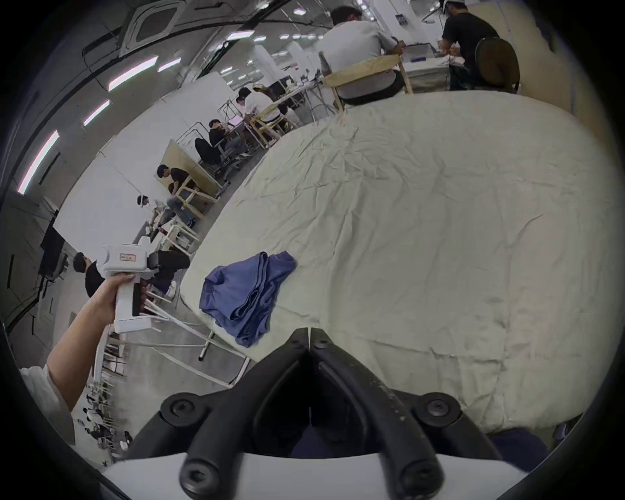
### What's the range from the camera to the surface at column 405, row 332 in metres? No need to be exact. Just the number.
0.21

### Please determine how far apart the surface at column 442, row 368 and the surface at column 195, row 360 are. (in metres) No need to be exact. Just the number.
1.57

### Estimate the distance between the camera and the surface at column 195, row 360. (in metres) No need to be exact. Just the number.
1.07

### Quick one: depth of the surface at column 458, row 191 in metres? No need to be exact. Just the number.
0.27

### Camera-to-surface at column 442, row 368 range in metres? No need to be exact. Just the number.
0.16

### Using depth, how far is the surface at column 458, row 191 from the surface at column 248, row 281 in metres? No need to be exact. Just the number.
0.47

